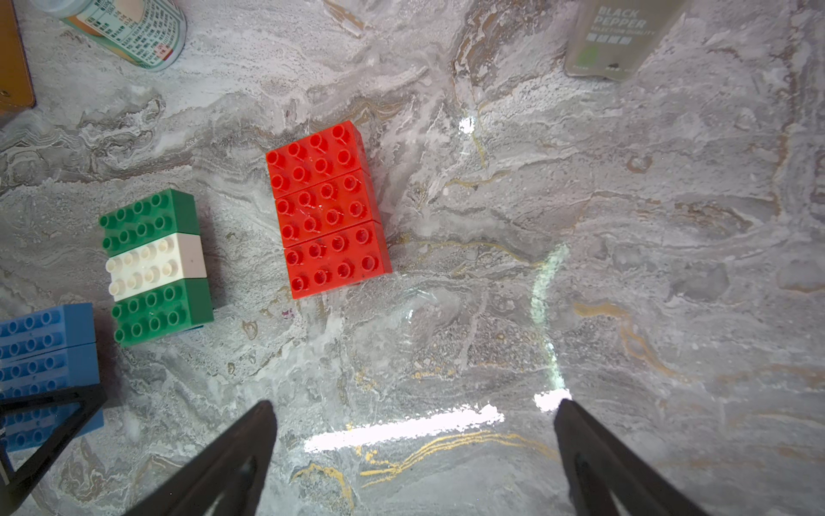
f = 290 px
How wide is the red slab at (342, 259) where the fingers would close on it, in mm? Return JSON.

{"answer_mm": 32}

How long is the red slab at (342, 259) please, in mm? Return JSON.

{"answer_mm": 66}

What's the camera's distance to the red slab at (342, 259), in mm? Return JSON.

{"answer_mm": 183}

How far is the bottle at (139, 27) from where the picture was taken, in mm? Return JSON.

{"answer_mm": 234}

